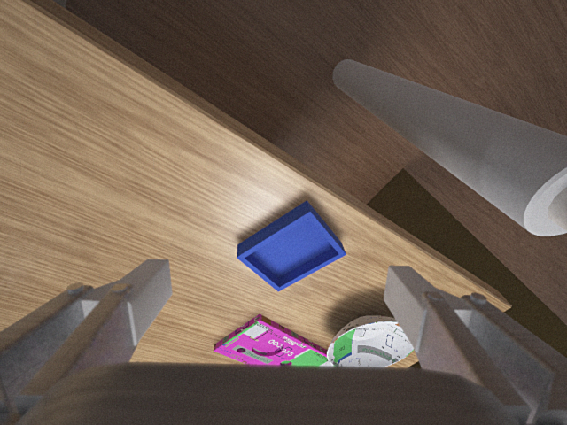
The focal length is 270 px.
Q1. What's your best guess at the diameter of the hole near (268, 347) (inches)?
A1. ~1.7 inches

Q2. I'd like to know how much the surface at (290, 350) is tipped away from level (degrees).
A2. ~0 deg

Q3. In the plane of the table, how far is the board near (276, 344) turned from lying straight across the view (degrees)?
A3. ~47 deg

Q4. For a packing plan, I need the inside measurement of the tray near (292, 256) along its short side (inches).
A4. ~2.2 inches

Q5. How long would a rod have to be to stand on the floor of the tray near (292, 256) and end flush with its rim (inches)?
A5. ~0.5 inches

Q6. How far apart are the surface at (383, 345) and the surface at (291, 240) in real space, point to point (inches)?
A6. ~9.4 inches

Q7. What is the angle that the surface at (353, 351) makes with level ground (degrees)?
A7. ~39 deg

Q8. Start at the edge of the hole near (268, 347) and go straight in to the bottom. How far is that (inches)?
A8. ~0.2 inches

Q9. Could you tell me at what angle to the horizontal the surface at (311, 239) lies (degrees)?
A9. ~0 deg

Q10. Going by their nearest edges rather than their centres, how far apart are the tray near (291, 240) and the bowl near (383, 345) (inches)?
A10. ~3.9 inches

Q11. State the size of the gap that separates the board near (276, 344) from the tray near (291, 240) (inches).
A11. ~2.6 inches

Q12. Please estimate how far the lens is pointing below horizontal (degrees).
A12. ~55 deg

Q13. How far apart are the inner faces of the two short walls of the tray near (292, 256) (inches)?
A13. ~2.9 inches

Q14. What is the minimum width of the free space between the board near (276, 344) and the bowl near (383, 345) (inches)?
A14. ~1.0 inches

